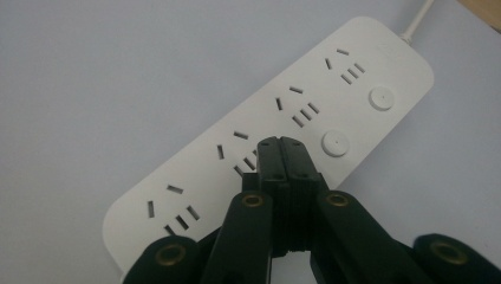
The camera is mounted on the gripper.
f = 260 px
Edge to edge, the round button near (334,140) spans 1.4 centimetres.
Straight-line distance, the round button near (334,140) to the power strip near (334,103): 2.2 centimetres.
